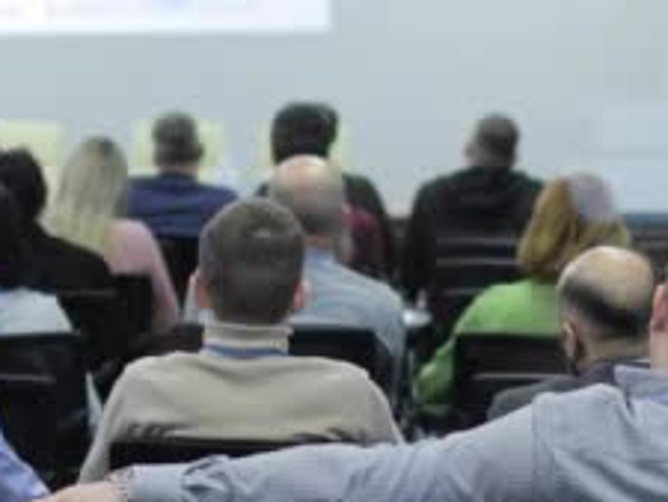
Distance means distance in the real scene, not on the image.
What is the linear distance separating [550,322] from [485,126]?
9.14ft

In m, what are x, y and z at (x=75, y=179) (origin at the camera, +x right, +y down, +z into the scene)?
(-0.78, -0.22, 5.58)

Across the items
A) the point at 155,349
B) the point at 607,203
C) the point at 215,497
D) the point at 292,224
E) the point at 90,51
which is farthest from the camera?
the point at 90,51

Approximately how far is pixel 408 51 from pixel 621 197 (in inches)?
54.6

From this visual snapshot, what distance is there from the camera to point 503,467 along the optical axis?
2086 millimetres

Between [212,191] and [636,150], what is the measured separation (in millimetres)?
4065

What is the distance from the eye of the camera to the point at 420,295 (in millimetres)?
7107

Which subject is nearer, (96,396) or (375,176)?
(96,396)

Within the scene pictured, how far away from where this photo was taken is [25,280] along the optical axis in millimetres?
4538

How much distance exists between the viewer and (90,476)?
261 centimetres

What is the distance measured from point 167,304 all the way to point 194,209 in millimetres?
1002

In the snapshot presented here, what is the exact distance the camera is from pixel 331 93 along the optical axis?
10005 mm

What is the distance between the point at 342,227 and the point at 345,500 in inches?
111

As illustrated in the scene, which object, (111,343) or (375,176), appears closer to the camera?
(111,343)

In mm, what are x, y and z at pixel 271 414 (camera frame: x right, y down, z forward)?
(-93, 243, 2751)

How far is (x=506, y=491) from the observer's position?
2.09 meters

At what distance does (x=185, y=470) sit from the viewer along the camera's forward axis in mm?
2134

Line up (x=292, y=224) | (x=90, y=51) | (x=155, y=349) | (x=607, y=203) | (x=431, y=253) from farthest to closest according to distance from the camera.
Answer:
(x=90, y=51)
(x=431, y=253)
(x=607, y=203)
(x=155, y=349)
(x=292, y=224)

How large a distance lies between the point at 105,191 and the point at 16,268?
1146 mm

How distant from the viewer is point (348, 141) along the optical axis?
33.2 ft

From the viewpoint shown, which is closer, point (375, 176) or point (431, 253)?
point (431, 253)

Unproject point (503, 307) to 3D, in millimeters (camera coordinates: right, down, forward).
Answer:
(412, 137, 4490)

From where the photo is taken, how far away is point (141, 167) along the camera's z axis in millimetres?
8983
